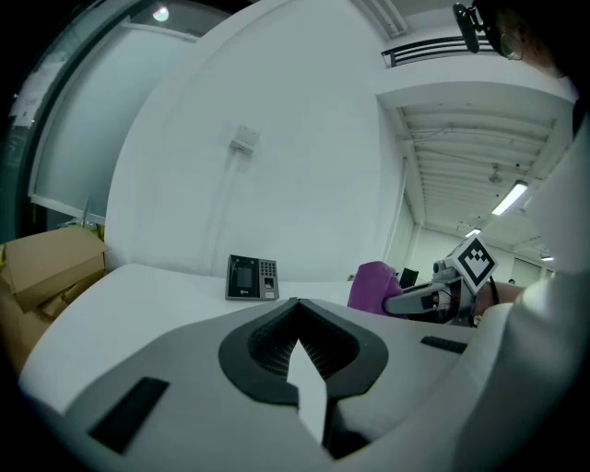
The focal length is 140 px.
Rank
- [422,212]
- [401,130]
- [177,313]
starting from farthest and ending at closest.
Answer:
1. [422,212]
2. [401,130]
3. [177,313]

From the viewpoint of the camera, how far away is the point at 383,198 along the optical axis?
1.33 m

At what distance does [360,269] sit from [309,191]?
52.2 centimetres

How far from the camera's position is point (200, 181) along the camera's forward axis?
0.39 metres

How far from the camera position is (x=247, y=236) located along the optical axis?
1.737ft

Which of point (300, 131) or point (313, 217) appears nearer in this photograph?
point (300, 131)

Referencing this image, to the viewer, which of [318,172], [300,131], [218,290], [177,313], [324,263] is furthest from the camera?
[324,263]

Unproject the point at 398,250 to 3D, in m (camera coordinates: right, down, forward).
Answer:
(2.755, 0.403, 3.235)

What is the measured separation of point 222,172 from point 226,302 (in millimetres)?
413

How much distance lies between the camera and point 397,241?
9.509 feet

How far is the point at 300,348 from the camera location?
0.829ft

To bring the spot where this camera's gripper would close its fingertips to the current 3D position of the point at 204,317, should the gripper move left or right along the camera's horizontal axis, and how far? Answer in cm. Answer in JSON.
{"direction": "left", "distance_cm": 21.2}

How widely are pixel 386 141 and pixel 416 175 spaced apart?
150.3cm

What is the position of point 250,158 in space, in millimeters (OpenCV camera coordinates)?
(-171, -289, 466)

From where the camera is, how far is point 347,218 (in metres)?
0.93

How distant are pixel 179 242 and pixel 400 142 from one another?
7.793ft

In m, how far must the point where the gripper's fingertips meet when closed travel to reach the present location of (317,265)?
0.75

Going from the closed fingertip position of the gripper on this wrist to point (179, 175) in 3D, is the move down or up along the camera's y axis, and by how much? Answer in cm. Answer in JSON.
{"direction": "up", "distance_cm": 24.0}

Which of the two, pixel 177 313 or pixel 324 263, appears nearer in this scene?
pixel 177 313

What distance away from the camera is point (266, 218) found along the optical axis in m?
0.56

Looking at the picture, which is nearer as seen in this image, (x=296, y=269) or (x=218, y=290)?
(x=218, y=290)

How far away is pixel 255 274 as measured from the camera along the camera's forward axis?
1.328 feet

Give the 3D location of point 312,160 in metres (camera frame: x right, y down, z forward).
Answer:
(0.083, -0.368, 0.636)

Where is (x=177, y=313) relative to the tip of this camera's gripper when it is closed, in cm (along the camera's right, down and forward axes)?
(-26.4, 11.7, 11.2)

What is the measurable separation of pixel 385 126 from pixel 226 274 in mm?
1889

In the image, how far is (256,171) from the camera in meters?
0.49

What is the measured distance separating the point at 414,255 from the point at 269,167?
6.11 metres
